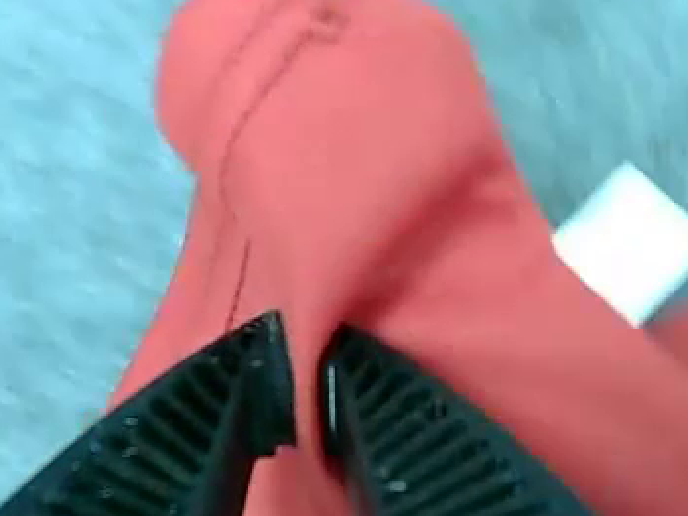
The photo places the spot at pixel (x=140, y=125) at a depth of 22.4 cm.
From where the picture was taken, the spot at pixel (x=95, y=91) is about 22.1 cm away.
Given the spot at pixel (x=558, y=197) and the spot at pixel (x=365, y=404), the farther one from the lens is the spot at pixel (x=558, y=197).
